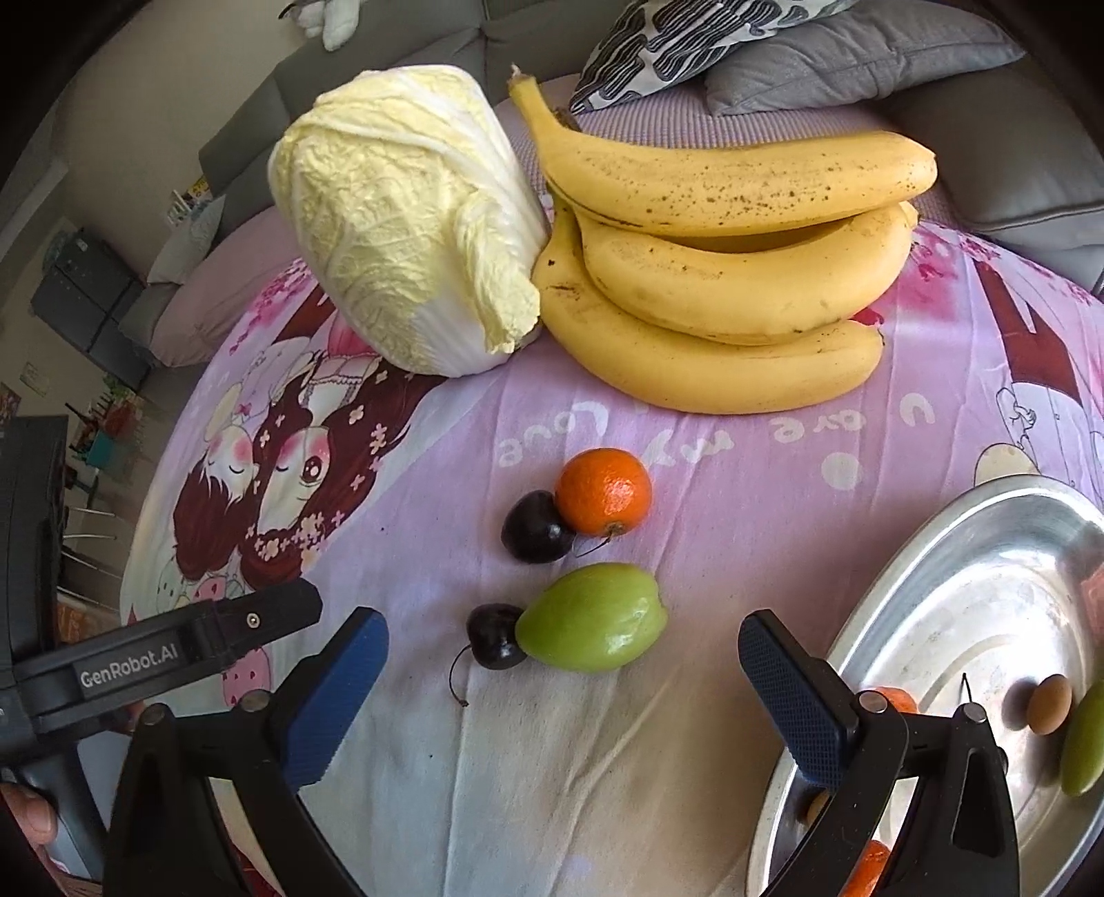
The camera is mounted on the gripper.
Q: Suppose the camera sits at the origin with axes x right, y down, z forward. Where, in millimeters, is the napa cabbage?
A: -52, -90, 116
Q: In the camera's frame, with x right, y down, z forward, what is the (x, y, z) position of the dark plum in millimeters?
A: -9, 16, 166
Q: Could you estimate the x, y, z coordinates of the orange tangerine relative to the camera? I'd like them in millimeters, and the axes are x right, y down, z forward.
A: 17, 2, 154
Q: Could you estimate the x, y, z coordinates of the dark cherry relative to the camera? I'd like them in millimeters, and the axes are x right, y down, z forward.
A: -24, 58, 155
